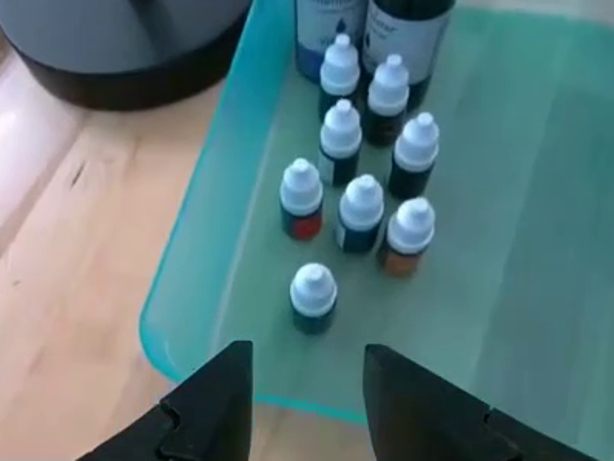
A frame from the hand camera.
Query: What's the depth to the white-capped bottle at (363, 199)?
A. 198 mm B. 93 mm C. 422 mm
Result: A. 198 mm
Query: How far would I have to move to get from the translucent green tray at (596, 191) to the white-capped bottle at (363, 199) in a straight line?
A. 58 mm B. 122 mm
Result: B. 122 mm
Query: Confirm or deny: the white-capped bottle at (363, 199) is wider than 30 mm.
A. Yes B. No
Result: B. No
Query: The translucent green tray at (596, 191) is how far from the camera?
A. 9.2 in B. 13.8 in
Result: A. 9.2 in
